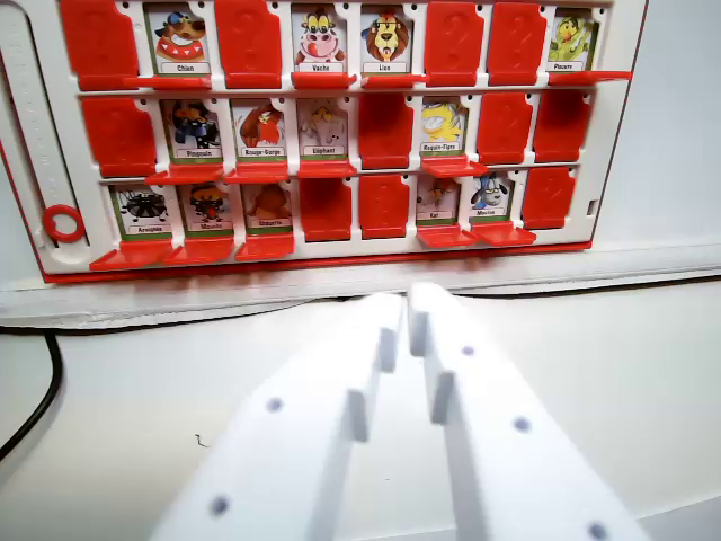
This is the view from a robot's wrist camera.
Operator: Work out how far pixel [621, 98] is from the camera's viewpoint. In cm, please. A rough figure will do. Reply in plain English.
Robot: 21 cm or so.
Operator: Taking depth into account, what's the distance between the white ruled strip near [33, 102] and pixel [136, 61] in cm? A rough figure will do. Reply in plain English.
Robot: Somewhere around 5 cm.
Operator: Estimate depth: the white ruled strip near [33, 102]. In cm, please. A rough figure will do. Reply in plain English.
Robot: It's about 18 cm away.
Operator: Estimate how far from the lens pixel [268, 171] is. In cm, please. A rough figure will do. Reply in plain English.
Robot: 19 cm from the camera.
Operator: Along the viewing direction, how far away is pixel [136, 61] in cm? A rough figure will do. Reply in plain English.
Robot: Looks like 18 cm.
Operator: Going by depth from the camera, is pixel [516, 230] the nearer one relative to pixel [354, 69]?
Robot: no
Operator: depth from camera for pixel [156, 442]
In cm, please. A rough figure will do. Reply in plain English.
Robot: I'd say 20 cm.
